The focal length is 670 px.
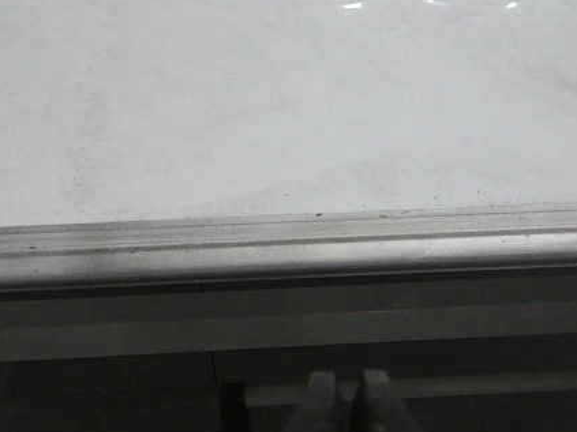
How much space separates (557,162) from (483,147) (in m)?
0.026

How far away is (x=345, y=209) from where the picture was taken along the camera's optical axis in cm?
22.7

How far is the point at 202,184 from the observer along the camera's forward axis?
0.230 metres

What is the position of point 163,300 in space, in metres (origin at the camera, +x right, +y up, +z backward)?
(-0.041, -0.028, -0.225)

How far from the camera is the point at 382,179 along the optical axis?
0.228 metres

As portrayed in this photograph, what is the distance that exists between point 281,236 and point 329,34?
0.072 metres

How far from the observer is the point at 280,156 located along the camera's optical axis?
0.755ft

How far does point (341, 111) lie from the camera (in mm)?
231

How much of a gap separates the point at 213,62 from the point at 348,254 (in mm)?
81

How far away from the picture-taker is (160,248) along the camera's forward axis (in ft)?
0.747

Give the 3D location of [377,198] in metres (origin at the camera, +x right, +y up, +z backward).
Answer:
(0.030, 0.006, -0.227)

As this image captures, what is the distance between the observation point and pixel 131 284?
22.6 cm

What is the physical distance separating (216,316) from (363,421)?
134 mm

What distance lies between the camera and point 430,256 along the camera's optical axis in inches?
8.78

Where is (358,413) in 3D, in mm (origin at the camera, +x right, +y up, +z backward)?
(10, -29, -98)

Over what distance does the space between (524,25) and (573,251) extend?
81 millimetres

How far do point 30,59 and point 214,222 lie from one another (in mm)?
83

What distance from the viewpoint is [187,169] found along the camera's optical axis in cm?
23.1
